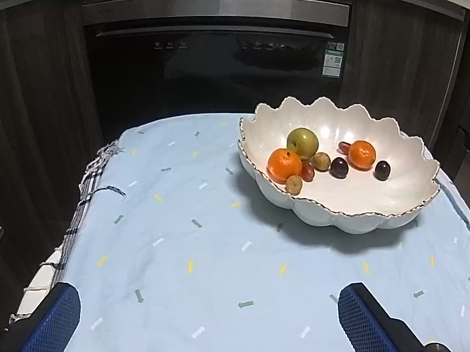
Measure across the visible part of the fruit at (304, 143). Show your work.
Physical size ≈ 4.7 cm
Edge pixels: (289, 132), (316, 152)
Size in the image = √((316 − 289)² + (152 − 132)²) = 34 px
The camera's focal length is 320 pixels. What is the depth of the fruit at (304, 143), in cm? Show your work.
Depth = focal length × physical size ÷ size in the image = 320 × 4.7 ÷ 34 = 44.2 cm
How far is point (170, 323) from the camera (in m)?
0.27
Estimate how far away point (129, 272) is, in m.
0.31
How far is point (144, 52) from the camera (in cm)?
64.4
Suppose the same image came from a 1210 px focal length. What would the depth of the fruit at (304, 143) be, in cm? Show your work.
Depth = focal length × physical size ÷ size in the image = 1210 × 4.7 ÷ 34 = 167.3 cm
